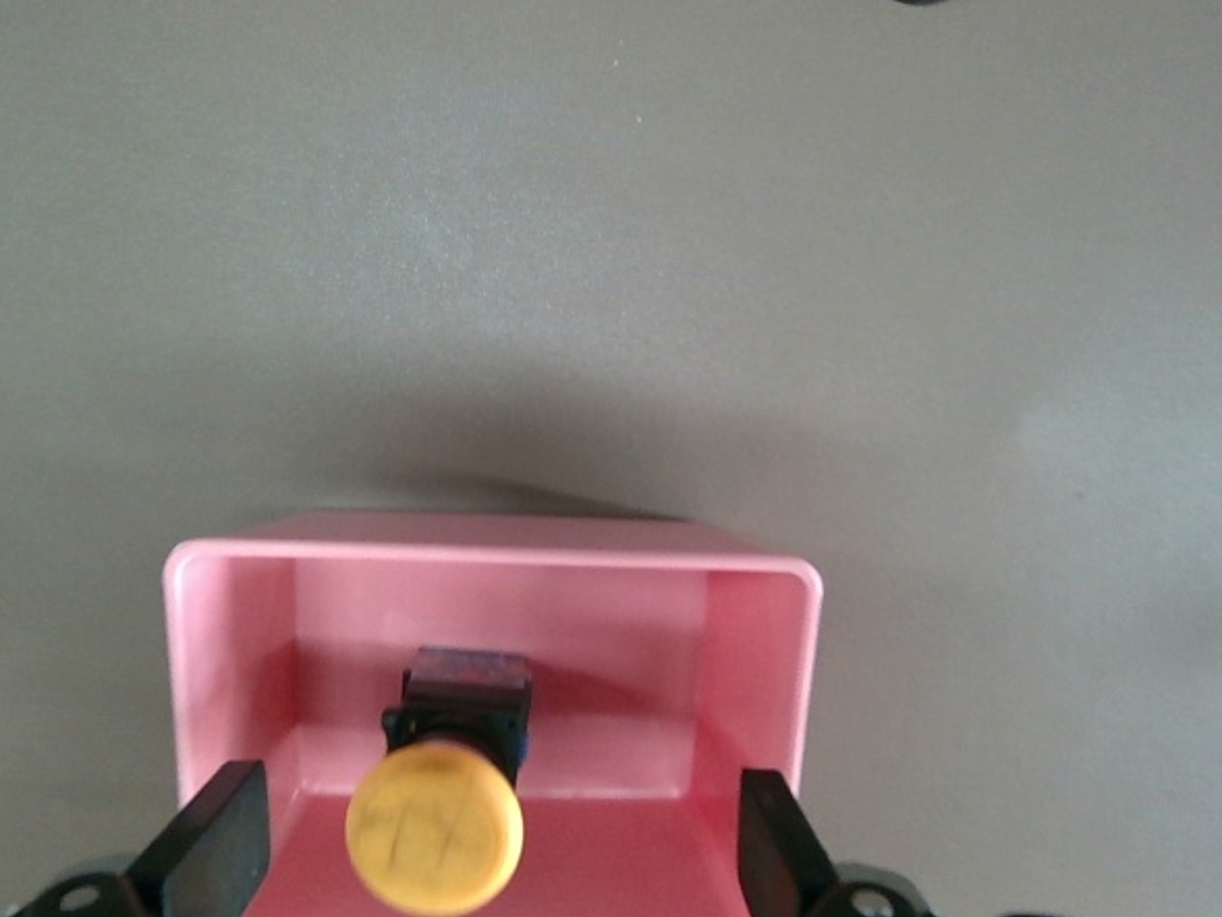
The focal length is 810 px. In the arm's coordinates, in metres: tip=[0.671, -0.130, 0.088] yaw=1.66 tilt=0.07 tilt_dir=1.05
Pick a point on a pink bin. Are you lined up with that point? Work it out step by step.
Pink bin: pixel (667, 635)
Going straight down, the gripper lands at: (510, 647)
Gap right in the picture ≈ 0.049 m
Gap up in the picture ≈ 0.001 m
Picture right, in the arm's axes = (cos(yaw), sin(yaw)) = (cos(1.66), sin(1.66)) = (-0.089, 0.996)
Picture up, in the arm's axes = (-sin(yaw), cos(yaw)) = (-0.996, -0.089)
Move = gap right · picture right + gap up · picture up = 0.049 · (-0.089, 0.996) + 0.001 · (-0.996, -0.089) = (-0.005, 0.049) m
New position = tip + move = (0.671, -0.130) + (-0.005, 0.049) = (0.666, -0.081) m
Length of the move = √((-0.005)² + 0.049²) = 0.049 m
Lined up (within 0.02 m)? 0.049 ≥ 0.02, so no
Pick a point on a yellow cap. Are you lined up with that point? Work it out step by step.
Yellow cap: pixel (436, 814)
Going straight down, the gripper lands at: (510, 647)
Gap right in the picture ≈ -0.016 m
Gap up in the picture ≈ -0.010 m
Picture right, in the arm's axes = (cos(yaw), sin(yaw)) = (cos(1.66), sin(1.66)) = (-0.089, 0.996)
Picture up, in the arm's axes = (-sin(yaw), cos(yaw)) = (-0.996, -0.089)
Move = gap right · picture right + gap up · picture up = -0.016 · (-0.089, 0.996) + (-0.010) · (-0.996, -0.089) = (0.011, -0.015) m
New position = tip + move = (0.671, -0.130) + (0.011, -0.015) = (0.682, -0.145) m
Length of the move = √(0.011² + (-0.015)²) = 0.019 m
Lined up (within 0.02 m)? 0.019 < 0.02, so yes
